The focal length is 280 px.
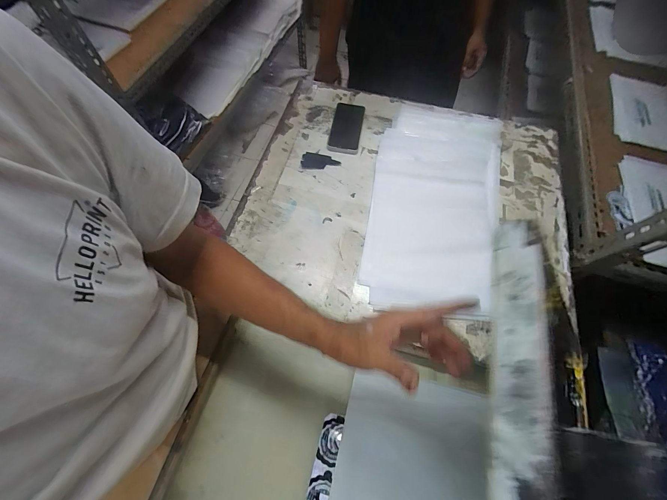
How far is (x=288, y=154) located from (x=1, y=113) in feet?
1.819

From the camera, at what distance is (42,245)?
0.173m

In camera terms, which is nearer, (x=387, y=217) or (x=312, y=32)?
(x=387, y=217)

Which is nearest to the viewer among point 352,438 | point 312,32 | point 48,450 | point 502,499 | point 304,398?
point 502,499

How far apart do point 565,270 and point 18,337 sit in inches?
30.27

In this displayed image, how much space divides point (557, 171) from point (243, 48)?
1319 mm

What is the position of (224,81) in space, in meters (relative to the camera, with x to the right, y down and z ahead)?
(-0.493, -0.767, 1.285)

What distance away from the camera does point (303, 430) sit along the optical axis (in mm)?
491

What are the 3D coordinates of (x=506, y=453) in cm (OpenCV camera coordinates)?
(10.5, 12.3, 17.2)

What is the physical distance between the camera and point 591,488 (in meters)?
0.156

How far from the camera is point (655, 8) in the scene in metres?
0.751

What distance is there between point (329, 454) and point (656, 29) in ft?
4.365

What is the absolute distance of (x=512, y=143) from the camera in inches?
27.82

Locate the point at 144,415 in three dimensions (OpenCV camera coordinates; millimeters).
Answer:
(-199, 175, 301)

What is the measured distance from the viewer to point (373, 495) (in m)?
0.417

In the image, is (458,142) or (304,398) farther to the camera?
(458,142)

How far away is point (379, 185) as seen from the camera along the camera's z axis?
0.653m

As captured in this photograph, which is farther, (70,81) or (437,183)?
(437,183)

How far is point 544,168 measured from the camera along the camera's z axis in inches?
26.63

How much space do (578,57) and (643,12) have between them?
152mm

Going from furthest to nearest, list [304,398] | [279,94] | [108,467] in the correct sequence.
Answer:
[279,94] → [304,398] → [108,467]

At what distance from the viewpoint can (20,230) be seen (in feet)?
0.534

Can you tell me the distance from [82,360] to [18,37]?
0.662 feet
